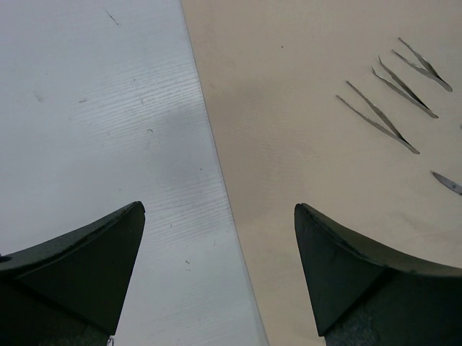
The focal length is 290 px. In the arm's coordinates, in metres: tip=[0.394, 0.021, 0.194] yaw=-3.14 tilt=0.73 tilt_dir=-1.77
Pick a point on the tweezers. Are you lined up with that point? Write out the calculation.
Tweezers: pixel (393, 133)
Going straight down, the gripper lands at: (199, 164)
Gap right in the image ≈ 0.243 m
Gap up in the image ≈ 0.037 m
Image right, in the arm's axes = (cos(yaw), sin(yaw)) = (cos(-3.14), sin(-3.14)) = (-1.000, -0.002)
Image up, in the arm's axes = (-sin(yaw), cos(yaw)) = (0.002, -1.000)
Move = gap right × image right + gap up × image up = 0.243 × (-1.000, -0.002) + 0.037 × (0.002, -1.000) = (-0.243, -0.037) m
Target = tip + move = (0.394, 0.021) + (-0.243, -0.037) = (0.151, -0.016) m
Distance to move = √((-0.243)² + (-0.037)²) = 0.246 m
Lined up (within 0.02 m)? 0.246 ≥ 0.02, so no
